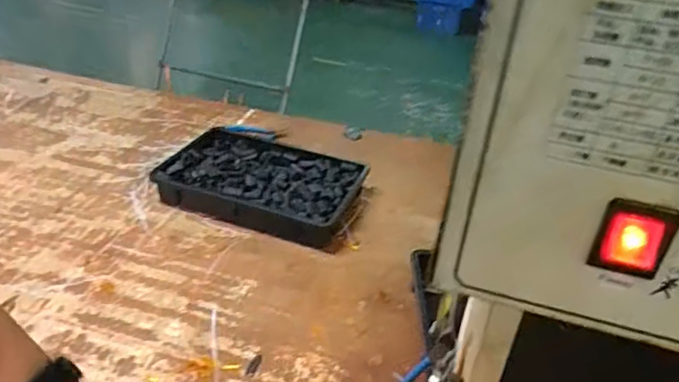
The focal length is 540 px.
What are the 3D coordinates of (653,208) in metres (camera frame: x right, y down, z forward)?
(0.119, 0.007, 0.204)

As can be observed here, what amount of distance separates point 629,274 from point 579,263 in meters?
0.019

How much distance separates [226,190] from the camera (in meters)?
0.975

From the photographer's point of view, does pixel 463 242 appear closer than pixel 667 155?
No

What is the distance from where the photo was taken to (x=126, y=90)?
132.0cm

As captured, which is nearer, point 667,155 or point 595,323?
point 667,155

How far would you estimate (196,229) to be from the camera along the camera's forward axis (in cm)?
96.9

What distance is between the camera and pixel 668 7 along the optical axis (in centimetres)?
17.0

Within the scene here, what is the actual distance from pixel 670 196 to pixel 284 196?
811 millimetres

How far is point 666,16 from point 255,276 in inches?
30.76

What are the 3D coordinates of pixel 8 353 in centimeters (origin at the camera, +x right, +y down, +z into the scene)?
(-18.6, 9.1, 30.1)

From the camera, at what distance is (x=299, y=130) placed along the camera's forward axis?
131.6 centimetres

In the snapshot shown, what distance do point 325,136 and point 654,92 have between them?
3.816 ft

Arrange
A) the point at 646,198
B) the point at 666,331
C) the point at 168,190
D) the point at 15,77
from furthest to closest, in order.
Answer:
1. the point at 15,77
2. the point at 168,190
3. the point at 666,331
4. the point at 646,198

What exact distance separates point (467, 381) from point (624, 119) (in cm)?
22.5

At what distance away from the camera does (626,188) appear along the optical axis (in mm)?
204

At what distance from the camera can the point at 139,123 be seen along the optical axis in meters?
1.265

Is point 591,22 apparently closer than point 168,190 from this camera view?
Yes

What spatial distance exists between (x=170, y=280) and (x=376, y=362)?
351mm

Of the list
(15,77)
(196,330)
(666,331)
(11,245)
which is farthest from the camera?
(15,77)

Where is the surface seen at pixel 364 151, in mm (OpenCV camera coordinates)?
(62, -96, 1317)

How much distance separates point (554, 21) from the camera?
183 millimetres

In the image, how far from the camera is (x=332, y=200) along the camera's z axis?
96.7cm
